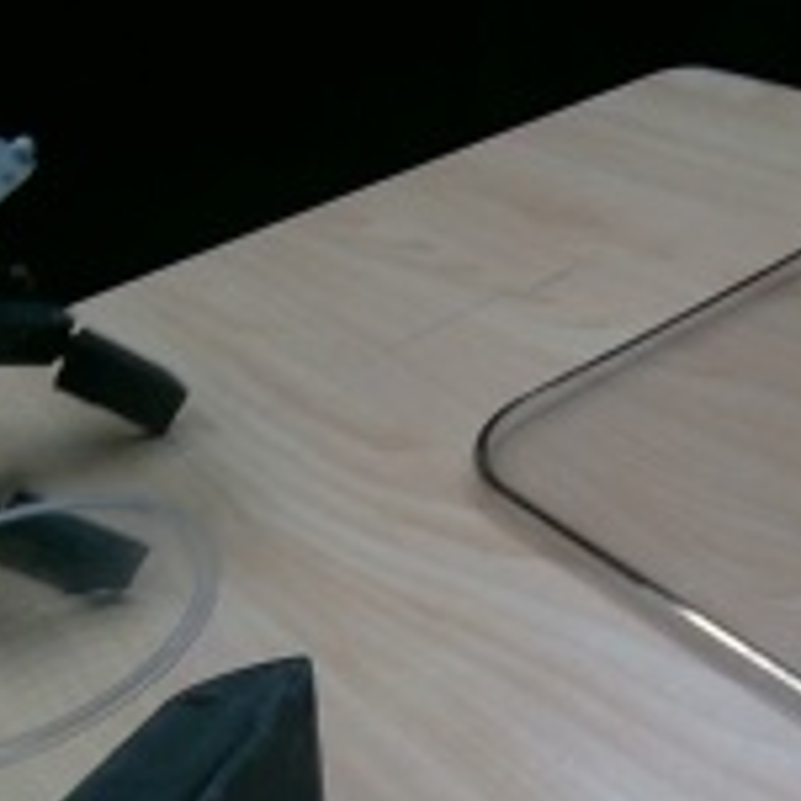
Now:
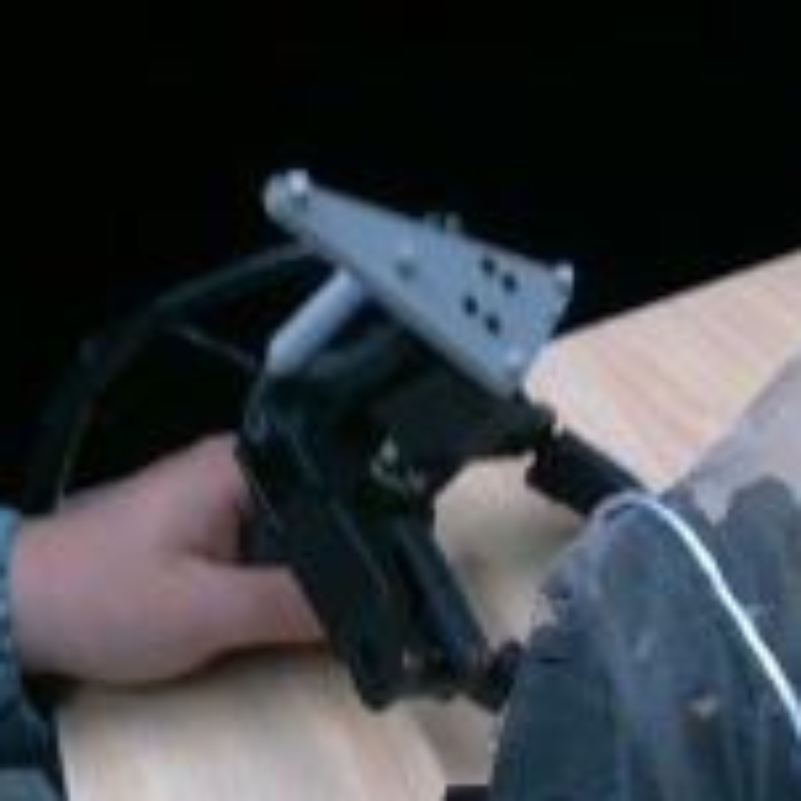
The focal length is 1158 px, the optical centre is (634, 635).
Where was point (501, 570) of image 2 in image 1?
[48, 477]
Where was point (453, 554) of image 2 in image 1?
out of view
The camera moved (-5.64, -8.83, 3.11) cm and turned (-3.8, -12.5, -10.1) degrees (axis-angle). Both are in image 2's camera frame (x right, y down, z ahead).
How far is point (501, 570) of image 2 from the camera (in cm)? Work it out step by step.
Match in image 1: (48, 477)
Lens distortion: small
Corrected for the turn = (48, 477) rotated by (3.8, 12.5, 10.1) degrees = (371, 340)
Disparity in y = 340 - 570 = -230 px
Pixels from centre = 340 - 635 = -295 px
Depth = (focal length * move down - pixels from centre * move ahead) / disparity = (1158 * (-8.83) - (-295) * 3.11) / (-230) = (-10225.14 - (-917.45)) / (-230) = -9307.69 / (-230) = 40.5 cm
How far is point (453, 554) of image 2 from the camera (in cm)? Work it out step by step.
Match in image 1: out of view, so can't triangulate
Depth by eye: about 41.4 cm
